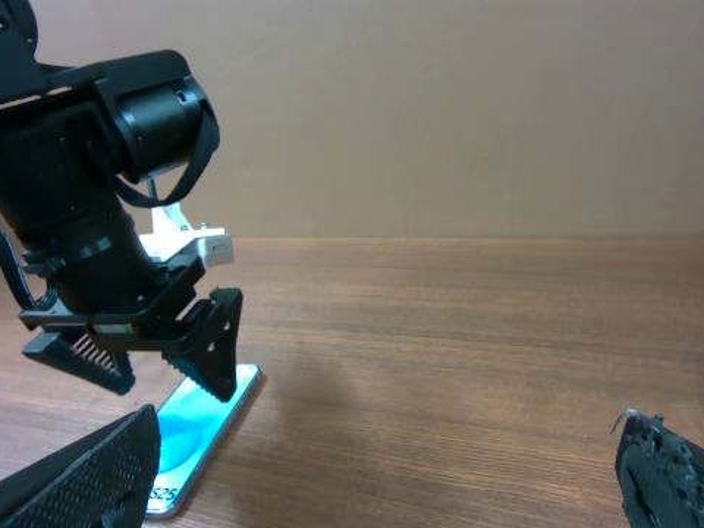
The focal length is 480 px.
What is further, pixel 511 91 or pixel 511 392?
pixel 511 91

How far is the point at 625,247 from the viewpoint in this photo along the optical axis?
53.8 centimetres

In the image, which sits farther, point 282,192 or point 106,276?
point 282,192

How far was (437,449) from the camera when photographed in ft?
1.061

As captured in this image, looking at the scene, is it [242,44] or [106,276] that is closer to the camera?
[106,276]

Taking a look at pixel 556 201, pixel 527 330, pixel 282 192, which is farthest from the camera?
pixel 282 192

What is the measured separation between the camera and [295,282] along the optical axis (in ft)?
1.970

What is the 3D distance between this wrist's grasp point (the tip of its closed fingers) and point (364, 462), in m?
0.253

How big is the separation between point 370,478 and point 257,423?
0.111 metres

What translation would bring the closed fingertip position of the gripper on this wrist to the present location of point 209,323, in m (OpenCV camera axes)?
(-0.094, 0.002, 0.205)

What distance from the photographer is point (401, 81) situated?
578 millimetres

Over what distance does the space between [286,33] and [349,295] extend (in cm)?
34.1

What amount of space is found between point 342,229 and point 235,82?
248mm

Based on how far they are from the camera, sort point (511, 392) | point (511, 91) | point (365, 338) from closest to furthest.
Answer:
point (511, 392) < point (365, 338) < point (511, 91)

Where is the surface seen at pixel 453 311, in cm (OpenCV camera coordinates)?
(10.4, 4.8, 47.9)

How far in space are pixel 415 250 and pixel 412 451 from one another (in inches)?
13.26

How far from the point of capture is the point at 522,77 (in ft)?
1.720

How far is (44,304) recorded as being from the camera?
1.006 ft

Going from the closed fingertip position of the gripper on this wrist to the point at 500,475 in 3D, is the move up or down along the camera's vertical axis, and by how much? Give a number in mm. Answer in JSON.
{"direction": "down", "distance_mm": 100}

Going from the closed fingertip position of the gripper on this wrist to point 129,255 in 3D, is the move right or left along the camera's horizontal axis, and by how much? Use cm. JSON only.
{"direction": "left", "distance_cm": 13.9}

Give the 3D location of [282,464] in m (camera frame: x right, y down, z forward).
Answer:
(-0.048, 0.141, 0.339)

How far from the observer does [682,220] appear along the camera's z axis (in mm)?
528

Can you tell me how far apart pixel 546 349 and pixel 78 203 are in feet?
1.173

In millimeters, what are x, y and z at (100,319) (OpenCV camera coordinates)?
(-145, 32, 287)

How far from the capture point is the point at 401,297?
0.522 metres

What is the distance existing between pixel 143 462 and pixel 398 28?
56.4 centimetres

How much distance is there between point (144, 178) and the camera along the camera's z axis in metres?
0.296
